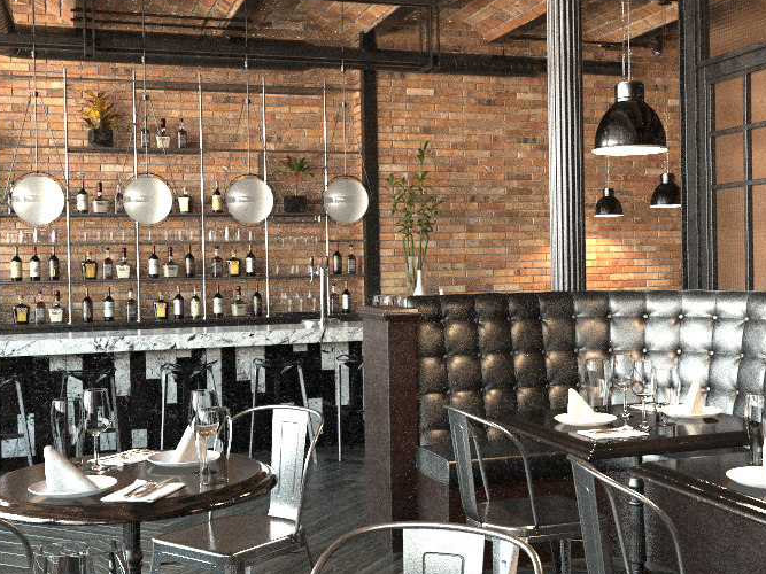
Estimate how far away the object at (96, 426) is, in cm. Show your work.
Edge pixels: (93, 387), (97, 468)
Physical span ≈ 24.5 cm
Span in pixels = sqrt((97 - 93)^2 + (468 - 387)^2) = 81 px
Focal length ≈ 1020 px
Depth = focal length * physical span / span in pixels = 1020 * 24.5 / 81 = 308.5 cm
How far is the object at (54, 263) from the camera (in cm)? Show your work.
Edge pixels: (51, 249), (52, 280)
Physical span ≈ 27.0 cm
Span in pixels = sqrt((52 - 51)^2 + (280 - 249)^2) = 31 px
Depth = focal length * physical span / span in pixels = 1020 * 27.0 / 31 = 888.4 cm
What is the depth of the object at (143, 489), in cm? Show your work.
Edge pixels: (101, 502), (185, 484)
Physical span ≈ 23.4 cm
Span in pixels = sqrt((185 - 101)^2 + (502 - 484)^2) = 86 px
Depth = focal length * physical span / span in pixels = 1020 * 23.4 / 86 = 277.5 cm
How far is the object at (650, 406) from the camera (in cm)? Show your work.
Edge pixels: (628, 407), (682, 404)
Physical span ≈ 22.1 cm
Span in pixels = sqrt((682 - 628)^2 + (407 - 404)^2) = 54 px
Depth = focal length * physical span / span in pixels = 1020 * 22.1 / 54 = 417.4 cm
